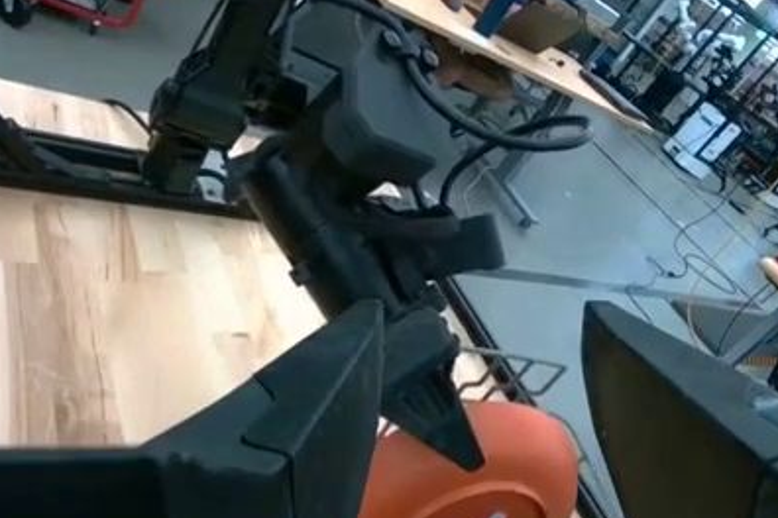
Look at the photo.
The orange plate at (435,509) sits 29.8cm from the gripper's fingertips.
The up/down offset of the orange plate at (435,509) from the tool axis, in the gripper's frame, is 23.3cm down.
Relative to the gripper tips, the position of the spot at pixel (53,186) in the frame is higher.
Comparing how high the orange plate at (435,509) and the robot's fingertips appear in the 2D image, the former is lower.
